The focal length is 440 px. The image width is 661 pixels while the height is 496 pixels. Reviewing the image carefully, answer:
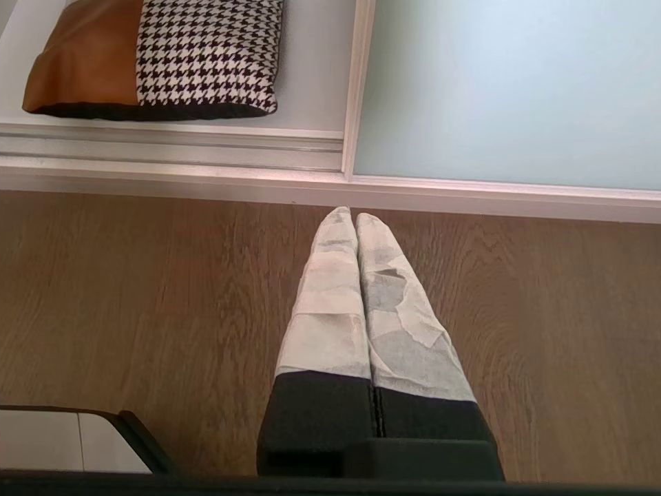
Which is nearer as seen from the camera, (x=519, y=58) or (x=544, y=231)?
(x=519, y=58)

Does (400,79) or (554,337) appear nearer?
(400,79)

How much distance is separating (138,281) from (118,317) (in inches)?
2.63

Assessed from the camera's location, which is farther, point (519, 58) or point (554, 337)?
point (554, 337)

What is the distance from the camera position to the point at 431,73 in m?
0.53

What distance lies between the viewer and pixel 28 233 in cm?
76.6

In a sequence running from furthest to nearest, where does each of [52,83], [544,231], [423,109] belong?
[544,231] > [52,83] > [423,109]

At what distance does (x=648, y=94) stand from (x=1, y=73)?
1052 millimetres

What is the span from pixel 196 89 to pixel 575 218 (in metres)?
0.69

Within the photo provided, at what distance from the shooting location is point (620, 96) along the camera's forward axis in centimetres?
55.8

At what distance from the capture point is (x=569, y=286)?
0.78m

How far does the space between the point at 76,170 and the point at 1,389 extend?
373 millimetres

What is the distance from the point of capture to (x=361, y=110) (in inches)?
23.37

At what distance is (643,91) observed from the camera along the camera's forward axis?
54.8 cm

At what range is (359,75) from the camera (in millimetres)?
536

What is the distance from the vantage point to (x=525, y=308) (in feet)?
2.50

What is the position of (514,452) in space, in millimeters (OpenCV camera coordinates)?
(277, 308, 677)

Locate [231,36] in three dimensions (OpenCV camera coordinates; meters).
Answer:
(-0.156, -0.330, 0.685)

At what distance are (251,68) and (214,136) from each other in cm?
15.3

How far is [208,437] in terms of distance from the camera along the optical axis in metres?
0.66

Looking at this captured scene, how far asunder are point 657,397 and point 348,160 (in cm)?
62.1

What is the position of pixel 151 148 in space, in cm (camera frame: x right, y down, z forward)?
(-31.4, -17.5, 76.4)

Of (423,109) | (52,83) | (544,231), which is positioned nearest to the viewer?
(423,109)
